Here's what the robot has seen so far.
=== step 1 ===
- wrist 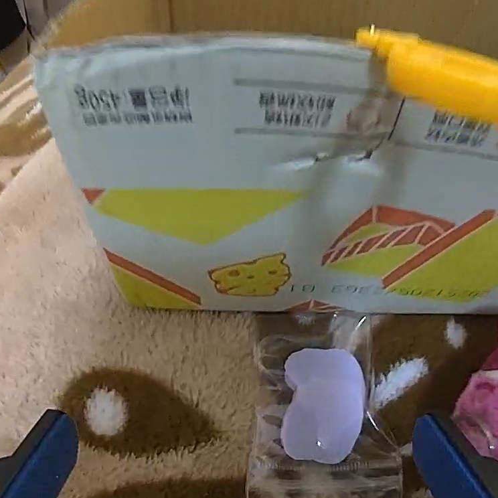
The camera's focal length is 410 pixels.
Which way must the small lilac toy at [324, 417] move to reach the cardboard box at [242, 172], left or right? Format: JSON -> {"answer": "left"}
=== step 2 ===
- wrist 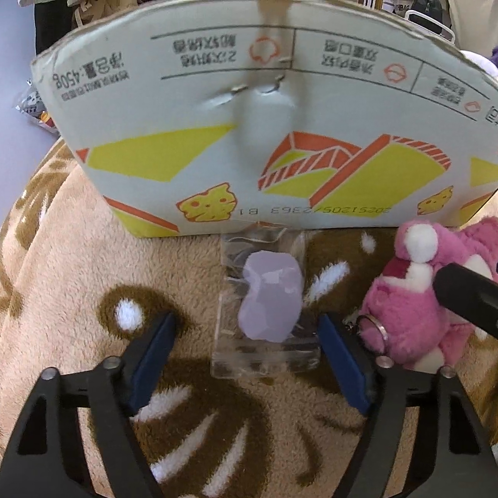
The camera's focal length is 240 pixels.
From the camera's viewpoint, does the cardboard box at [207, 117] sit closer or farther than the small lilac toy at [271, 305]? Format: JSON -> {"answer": "closer"}
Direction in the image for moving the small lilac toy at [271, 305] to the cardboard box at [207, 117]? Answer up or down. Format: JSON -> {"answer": "up"}
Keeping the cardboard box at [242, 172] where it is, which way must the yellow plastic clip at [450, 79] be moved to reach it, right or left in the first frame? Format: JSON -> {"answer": "left"}
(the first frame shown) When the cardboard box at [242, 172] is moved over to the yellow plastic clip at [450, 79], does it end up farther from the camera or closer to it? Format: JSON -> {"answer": "closer"}
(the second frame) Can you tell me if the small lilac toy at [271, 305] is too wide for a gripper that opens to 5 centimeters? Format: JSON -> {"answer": false}
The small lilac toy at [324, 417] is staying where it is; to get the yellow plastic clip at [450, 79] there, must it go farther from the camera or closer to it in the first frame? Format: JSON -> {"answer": "farther"}
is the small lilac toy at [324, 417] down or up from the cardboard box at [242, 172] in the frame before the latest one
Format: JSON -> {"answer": "down"}
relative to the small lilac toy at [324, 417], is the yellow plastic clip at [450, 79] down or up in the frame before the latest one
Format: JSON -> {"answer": "up"}
